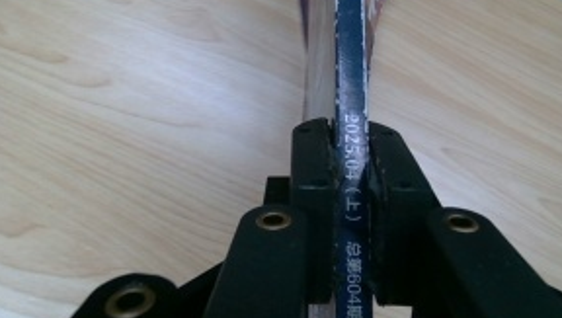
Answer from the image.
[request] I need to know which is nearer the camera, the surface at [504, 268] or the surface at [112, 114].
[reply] the surface at [504, 268]
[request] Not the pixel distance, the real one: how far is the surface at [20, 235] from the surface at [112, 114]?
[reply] about 87 mm
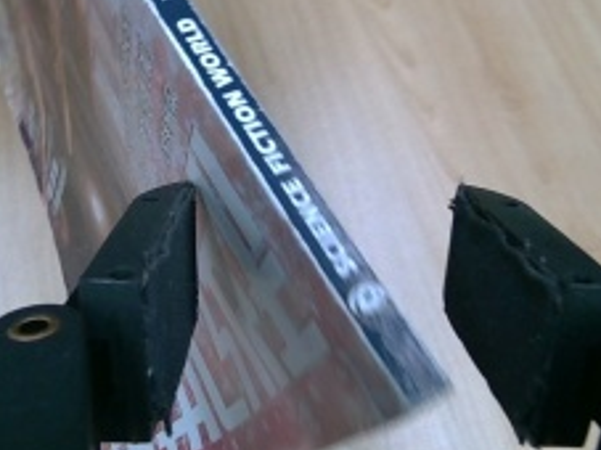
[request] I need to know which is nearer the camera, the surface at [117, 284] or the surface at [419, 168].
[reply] the surface at [117, 284]
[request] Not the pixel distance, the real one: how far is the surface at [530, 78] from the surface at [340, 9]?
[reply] about 137 mm
